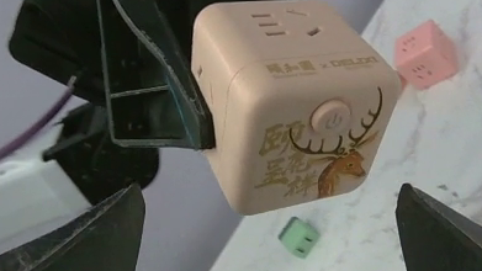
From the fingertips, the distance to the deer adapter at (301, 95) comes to 3.3 centimetres.
